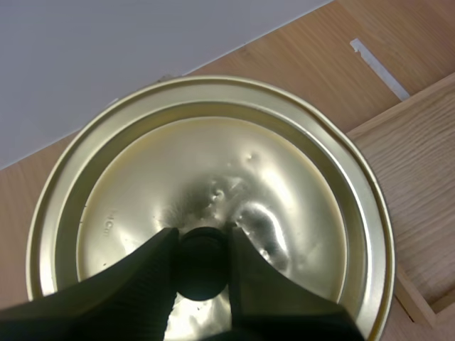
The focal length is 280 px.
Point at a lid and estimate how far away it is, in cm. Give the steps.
Position in the image: (190, 153)
Edge pixels: (49, 177), (388, 218)
Span in the image = √((388 - 49)² + (218 - 177)²) = 341 px
Actual span ≈ 16.3 cm
Depth = focal length × actual span / span in the image = 280 × 16.3 / 341 = 13.4 cm
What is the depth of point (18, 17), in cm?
16.9
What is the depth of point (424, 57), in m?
0.30
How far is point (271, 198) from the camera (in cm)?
14.0
